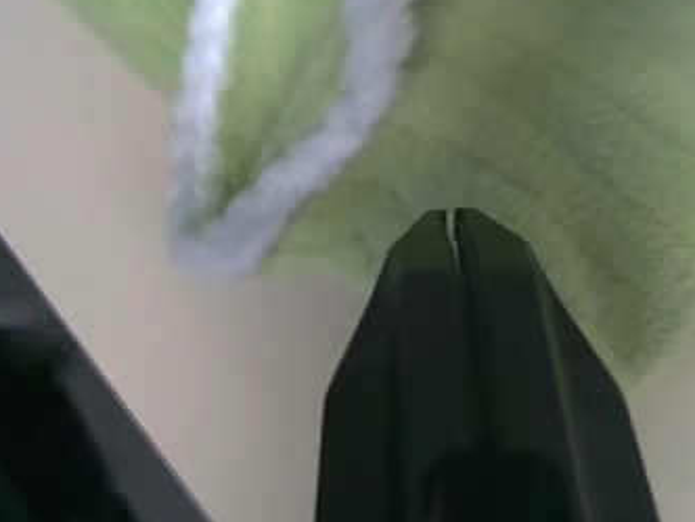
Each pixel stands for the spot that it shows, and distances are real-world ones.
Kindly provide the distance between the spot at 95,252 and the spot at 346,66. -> Approx. 89 mm
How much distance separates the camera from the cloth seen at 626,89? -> Approx. 167 mm
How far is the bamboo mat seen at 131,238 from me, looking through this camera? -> The camera can't see the bamboo mat from here.
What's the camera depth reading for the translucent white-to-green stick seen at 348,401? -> I don't see any translucent white-to-green stick in this image.
